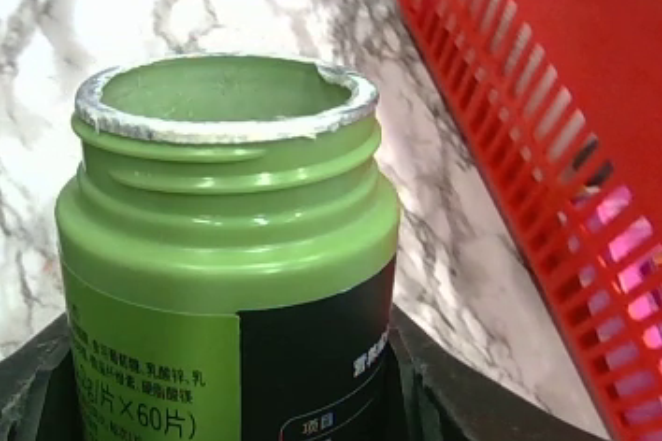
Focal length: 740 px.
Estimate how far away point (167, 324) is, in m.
0.088
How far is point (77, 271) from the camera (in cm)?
9.4
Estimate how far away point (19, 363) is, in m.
0.108
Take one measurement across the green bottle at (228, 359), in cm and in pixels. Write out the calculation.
True size ≈ 4.3 cm
Endpoints: (75, 359), (384, 359)
Size in pixels = 384 − 75 = 309 px
